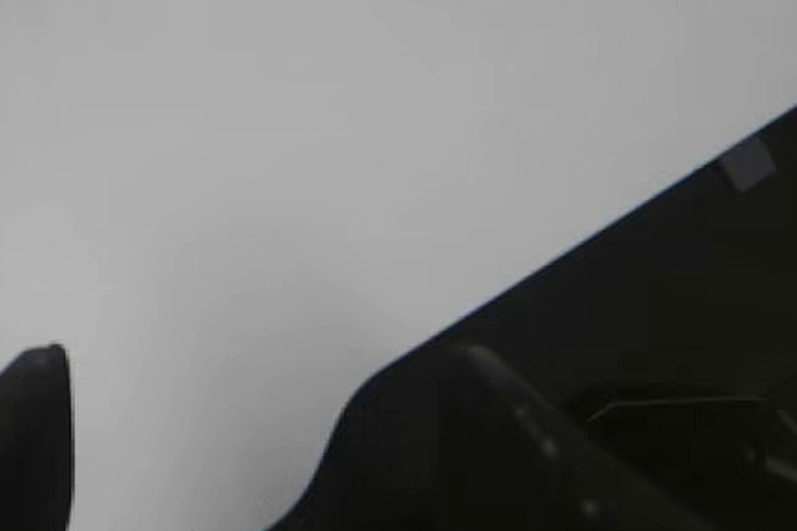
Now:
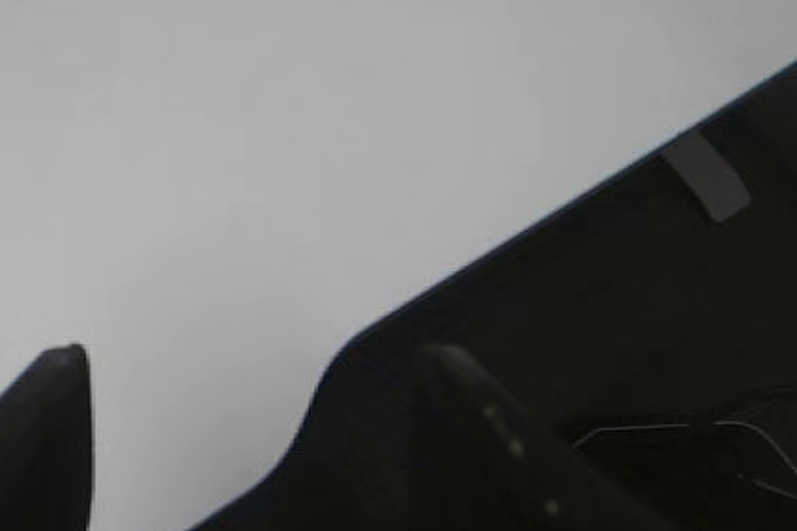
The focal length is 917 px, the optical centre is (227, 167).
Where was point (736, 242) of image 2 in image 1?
[758, 212]
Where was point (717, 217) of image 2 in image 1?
[741, 188]
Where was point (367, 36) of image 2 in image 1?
[387, 68]
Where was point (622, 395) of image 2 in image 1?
[639, 365]
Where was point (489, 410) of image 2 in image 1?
on the gripper
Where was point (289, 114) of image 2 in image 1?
[309, 149]
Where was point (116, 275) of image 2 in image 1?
[145, 311]
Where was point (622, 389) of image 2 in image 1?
[639, 359]
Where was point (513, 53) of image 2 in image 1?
[531, 84]
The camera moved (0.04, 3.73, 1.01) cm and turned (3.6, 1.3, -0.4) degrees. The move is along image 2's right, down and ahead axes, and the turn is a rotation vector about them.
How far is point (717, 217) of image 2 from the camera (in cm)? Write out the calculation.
In image 1: (741, 188)
Lens distortion: small
With the camera's turn undone = (741, 188) rotated by (-3.6, -1.3, 0.4) degrees = (715, 249)
Shift in y = 249 − 217 = 32 px
Pixels from centre = 249 − 167 = 82 px
Depth = (focal length × move down − pixels from centre × move ahead) ÷ shift = (917 × 3.73 − 82 × 1.01) ÷ 32 = (3420.41 − 82.82) ÷ 32 = 3337.59 ÷ 32 = 104.3 cm
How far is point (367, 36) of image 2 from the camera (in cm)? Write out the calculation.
In image 1: (387, 68)
Lens distortion: small
With the camera's turn undone = (387, 68) rotated by (-3.6, -1.3, 0.4) degrees = (365, 127)
Shift in y = 127 − 36 = 91 px
Pixels from centre = 127 − 167 = -40 px
Depth = (focal length × move down − pixels from centre × move ahead) ÷ shift = (917 × 3.73 − (-40) × 1.01) ÷ 91 = (3420.41 − (-40.4)) ÷ 91 = 3460.81 ÷ 91 = 38.0 cm
